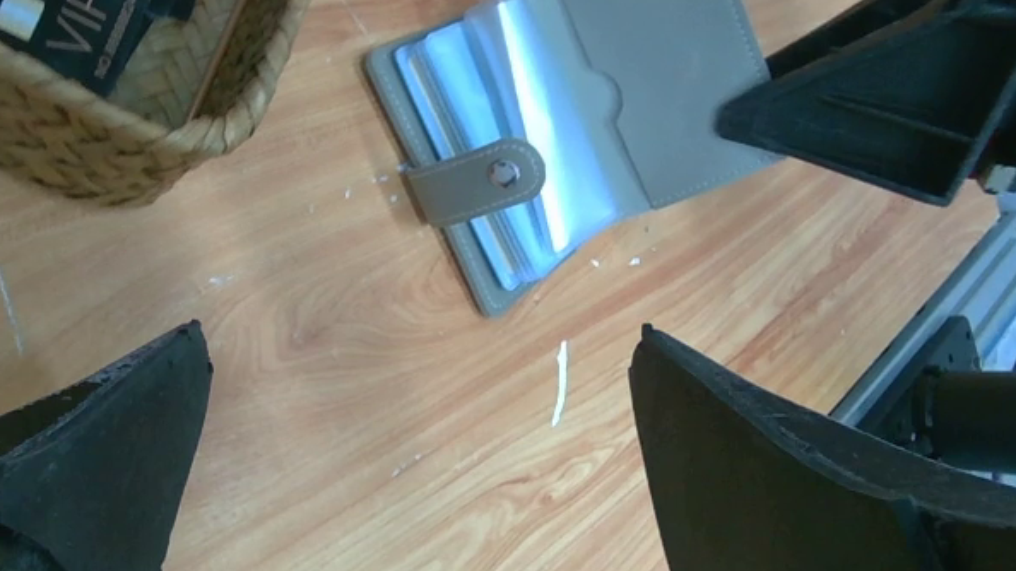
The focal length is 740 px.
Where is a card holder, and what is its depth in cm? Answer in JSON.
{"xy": [618, 43], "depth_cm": 28.0}
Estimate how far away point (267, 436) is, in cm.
22.0
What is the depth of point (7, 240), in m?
0.185
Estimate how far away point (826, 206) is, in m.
0.443
